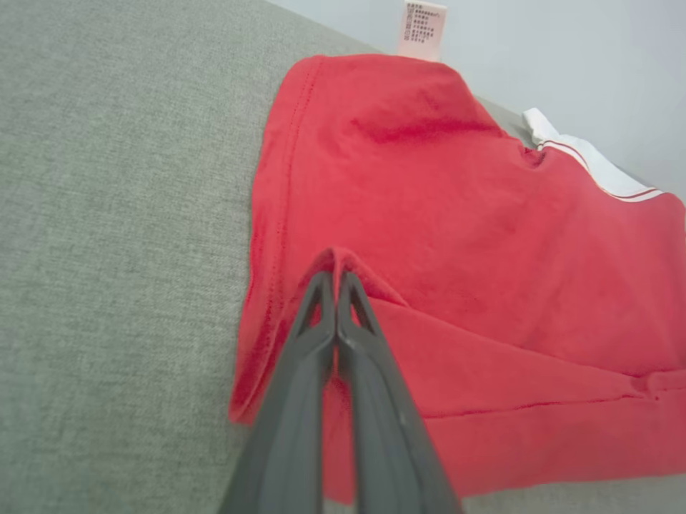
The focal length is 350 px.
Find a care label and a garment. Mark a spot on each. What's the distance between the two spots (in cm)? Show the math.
Care label: pixel (421, 29), depth ≈ 20.4 cm
Garment: pixel (471, 250), depth ≈ 19.0 cm
Gap in the image plane ≈ 13.7 cm
Depth gap = 20.4 - 19.0 = 1.4 cm
Total distance = √(gap in the image plane² + depth gap²) = √(13.7² + 1.4²) = 13.8 cm
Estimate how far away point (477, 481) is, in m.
0.138
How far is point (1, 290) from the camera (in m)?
0.103
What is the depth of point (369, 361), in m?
0.074
